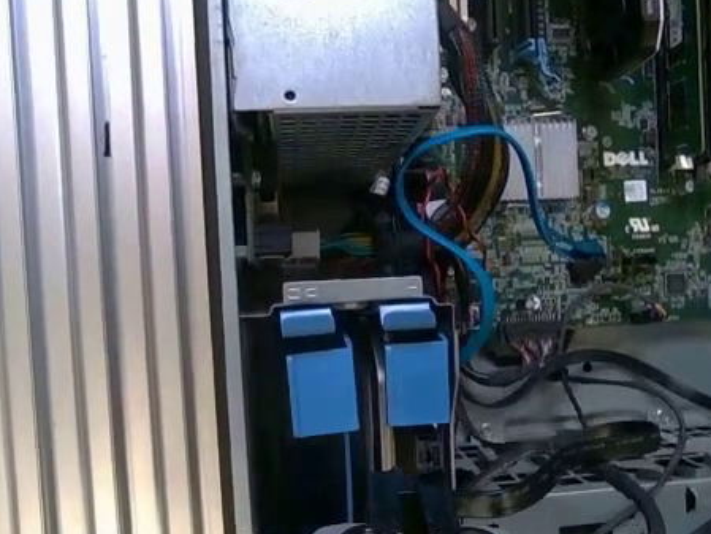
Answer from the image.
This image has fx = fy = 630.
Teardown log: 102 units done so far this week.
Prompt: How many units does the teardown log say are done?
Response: The log says 102 units are done.

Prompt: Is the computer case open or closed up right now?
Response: It's open, with the inside parts exposed.

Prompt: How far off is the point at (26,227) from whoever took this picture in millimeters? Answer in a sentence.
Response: The point at (26,227) has a depth from the camera of 324 millimeters.

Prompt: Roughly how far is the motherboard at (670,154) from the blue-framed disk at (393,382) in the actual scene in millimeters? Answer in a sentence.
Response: Measured point to point, the motherboard at (670,154) and the blue-framed disk at (393,382) are 238 millimeters apart.

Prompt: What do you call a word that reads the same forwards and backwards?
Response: It's called a palindrome.

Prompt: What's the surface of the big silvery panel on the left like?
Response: It's ridged, with long parallel grooves running up and down.

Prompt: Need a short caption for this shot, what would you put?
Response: Inside an opened desktop computer

